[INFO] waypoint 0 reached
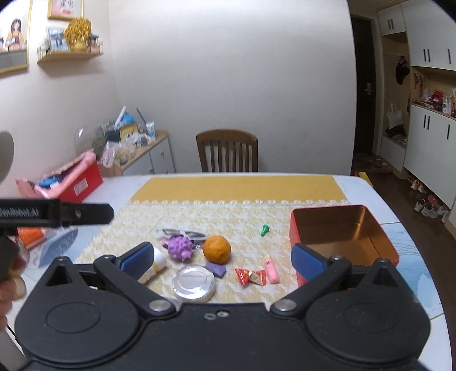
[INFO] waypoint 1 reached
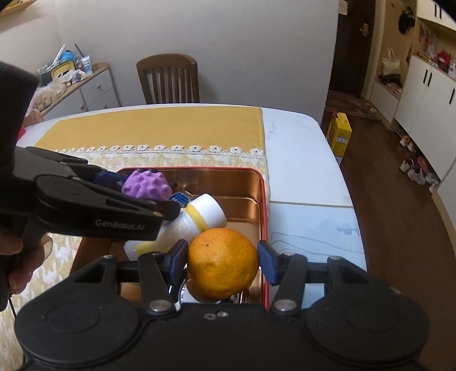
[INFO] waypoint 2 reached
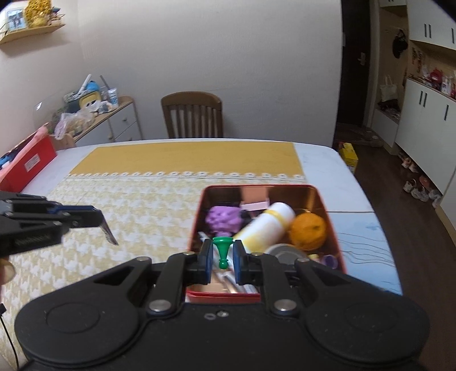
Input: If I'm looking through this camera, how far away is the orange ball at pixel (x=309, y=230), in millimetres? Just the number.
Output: 263
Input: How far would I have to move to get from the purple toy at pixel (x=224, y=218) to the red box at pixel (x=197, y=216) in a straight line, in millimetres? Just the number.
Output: 38
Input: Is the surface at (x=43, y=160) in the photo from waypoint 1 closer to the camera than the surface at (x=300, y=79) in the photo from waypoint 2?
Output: Yes
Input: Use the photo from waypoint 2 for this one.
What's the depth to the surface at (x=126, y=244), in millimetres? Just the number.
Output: 331
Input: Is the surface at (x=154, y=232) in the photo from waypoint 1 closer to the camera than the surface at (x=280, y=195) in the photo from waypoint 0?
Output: Yes
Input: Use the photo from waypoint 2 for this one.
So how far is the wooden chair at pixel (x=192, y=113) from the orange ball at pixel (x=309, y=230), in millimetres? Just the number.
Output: 1115
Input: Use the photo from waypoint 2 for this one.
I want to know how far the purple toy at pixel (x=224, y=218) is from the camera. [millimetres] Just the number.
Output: 296
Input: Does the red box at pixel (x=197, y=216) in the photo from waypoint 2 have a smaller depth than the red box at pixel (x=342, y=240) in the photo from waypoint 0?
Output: Yes
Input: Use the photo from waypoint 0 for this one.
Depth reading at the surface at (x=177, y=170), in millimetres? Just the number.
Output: 1551
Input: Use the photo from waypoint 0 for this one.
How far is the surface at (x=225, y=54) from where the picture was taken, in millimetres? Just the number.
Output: 1103
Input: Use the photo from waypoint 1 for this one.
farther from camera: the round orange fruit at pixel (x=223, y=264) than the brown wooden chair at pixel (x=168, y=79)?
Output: No
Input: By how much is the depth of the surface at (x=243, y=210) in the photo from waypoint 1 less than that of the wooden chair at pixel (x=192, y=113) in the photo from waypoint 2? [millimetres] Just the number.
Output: 929
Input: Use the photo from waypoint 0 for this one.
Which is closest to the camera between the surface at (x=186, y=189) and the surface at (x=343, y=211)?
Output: surface at (x=343, y=211)
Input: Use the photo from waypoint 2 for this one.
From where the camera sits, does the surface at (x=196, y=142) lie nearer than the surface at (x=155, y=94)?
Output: Yes
